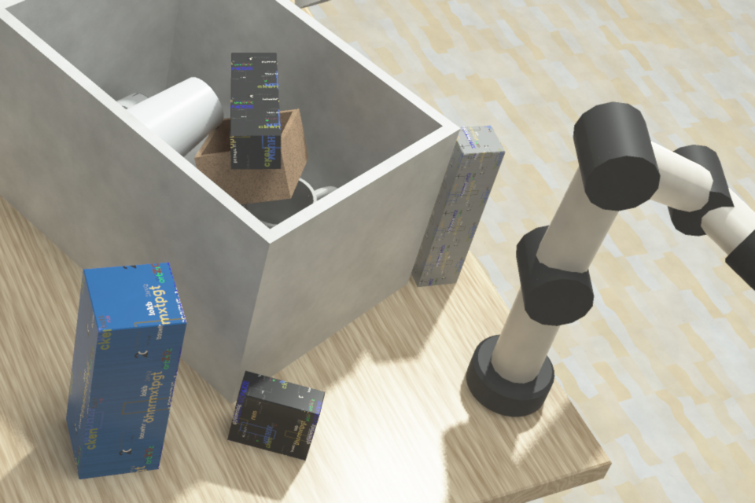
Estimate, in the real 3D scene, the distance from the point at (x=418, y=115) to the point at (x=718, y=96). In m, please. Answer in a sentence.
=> Going straight from the point at (x=418, y=115) to the point at (x=718, y=96) covers 2.08 metres.
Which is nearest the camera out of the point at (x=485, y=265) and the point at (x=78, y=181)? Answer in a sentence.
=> Of the point at (x=485, y=265) and the point at (x=78, y=181), the camera is closer to the point at (x=78, y=181).
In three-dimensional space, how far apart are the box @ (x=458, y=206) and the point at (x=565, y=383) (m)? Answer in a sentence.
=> A straight line from the box @ (x=458, y=206) to the point at (x=565, y=383) would be 1.21 metres long.
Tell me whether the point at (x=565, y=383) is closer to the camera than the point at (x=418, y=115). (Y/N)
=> N
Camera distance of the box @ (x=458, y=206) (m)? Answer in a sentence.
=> The box @ (x=458, y=206) is at a depth of 1.48 metres.
